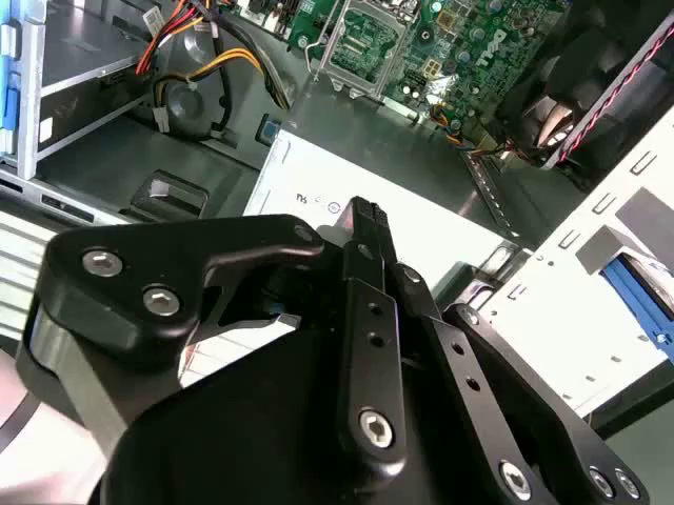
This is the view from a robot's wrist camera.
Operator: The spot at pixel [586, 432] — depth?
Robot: 9.0 cm
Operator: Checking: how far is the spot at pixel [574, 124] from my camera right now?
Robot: 21.8 cm
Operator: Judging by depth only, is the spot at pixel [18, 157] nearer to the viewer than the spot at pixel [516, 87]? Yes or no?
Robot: yes
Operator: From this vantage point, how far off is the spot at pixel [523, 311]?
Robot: 45.1 cm
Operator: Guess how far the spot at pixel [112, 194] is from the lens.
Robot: 24.8 cm
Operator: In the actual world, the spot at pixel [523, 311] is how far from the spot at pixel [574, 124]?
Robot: 28.0 cm
